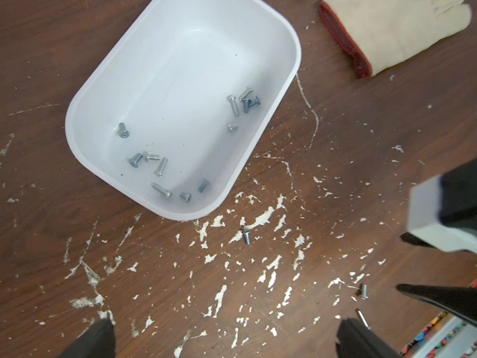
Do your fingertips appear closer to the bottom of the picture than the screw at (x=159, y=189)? Yes.
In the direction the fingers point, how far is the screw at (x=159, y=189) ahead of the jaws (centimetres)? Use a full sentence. The remaining forward travel before the fingers are even with the screw at (x=159, y=189) is 18.0 cm.
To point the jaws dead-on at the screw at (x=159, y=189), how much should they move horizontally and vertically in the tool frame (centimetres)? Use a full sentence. The in-plane displacement from the gripper axis to the screw at (x=159, y=189) amounts to 7.3 cm left and 2.3 cm down.
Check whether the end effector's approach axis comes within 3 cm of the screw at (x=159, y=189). no
